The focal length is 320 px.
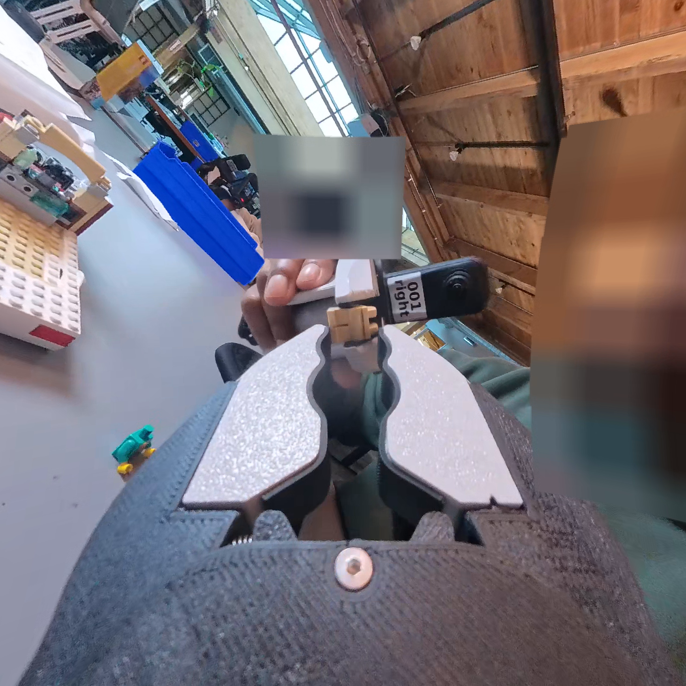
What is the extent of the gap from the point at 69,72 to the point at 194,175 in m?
0.469

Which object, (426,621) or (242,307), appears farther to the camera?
(242,307)

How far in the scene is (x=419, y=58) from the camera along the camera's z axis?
12.589ft

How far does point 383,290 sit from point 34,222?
23.3 centimetres

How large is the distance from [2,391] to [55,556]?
0.078 m

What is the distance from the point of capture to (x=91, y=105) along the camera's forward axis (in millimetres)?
853

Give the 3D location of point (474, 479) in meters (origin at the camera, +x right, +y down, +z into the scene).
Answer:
(0.028, 0.029, 0.066)

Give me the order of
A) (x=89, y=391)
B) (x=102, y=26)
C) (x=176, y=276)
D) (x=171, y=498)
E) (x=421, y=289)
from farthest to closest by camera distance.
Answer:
(x=102, y=26), (x=176, y=276), (x=421, y=289), (x=89, y=391), (x=171, y=498)

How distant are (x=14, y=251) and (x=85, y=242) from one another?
126 millimetres

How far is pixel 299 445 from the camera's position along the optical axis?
0.075 metres

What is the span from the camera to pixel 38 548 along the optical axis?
12.0cm

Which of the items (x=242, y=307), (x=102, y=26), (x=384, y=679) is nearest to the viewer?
(x=384, y=679)

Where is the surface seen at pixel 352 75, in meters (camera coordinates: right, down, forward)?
(0.153, -3.691, 4.494)

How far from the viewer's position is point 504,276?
4811 mm

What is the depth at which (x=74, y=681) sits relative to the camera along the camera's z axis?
0.130ft

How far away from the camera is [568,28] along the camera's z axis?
230.4cm

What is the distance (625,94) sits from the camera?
7.273 ft

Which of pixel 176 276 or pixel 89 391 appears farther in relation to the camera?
pixel 176 276

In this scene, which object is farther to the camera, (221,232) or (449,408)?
(221,232)

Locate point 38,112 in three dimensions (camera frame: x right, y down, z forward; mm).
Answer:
(-321, -244, 359)

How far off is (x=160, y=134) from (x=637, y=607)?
3.170 meters

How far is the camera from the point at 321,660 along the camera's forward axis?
40mm

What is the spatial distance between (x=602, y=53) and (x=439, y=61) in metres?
2.026
